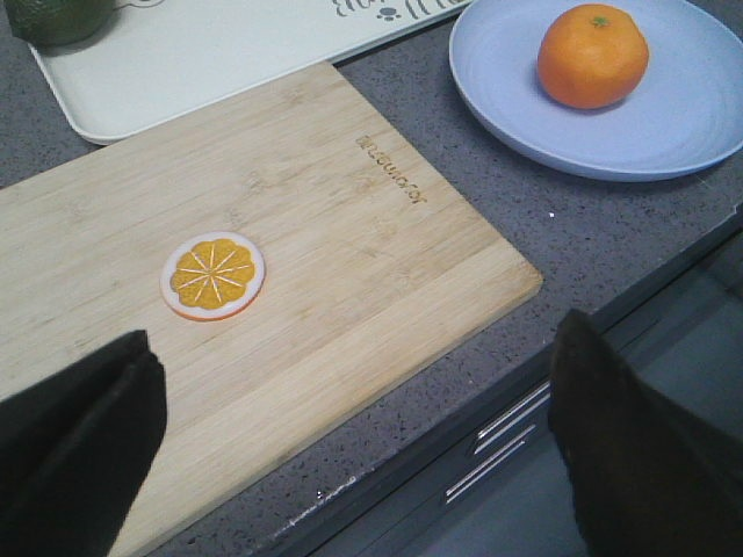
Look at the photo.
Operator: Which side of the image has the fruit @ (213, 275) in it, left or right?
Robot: Left
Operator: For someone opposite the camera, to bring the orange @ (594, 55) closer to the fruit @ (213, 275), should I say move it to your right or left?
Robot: Right
